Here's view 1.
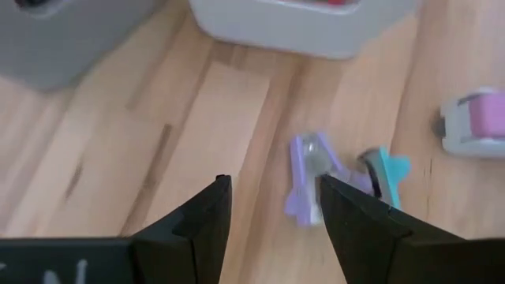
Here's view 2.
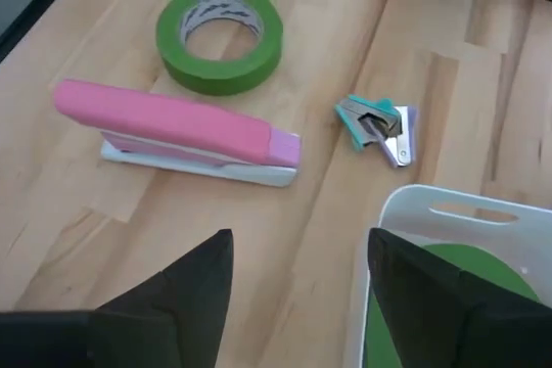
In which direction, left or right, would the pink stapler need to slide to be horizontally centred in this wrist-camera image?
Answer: Right.
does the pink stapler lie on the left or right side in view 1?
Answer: Right.
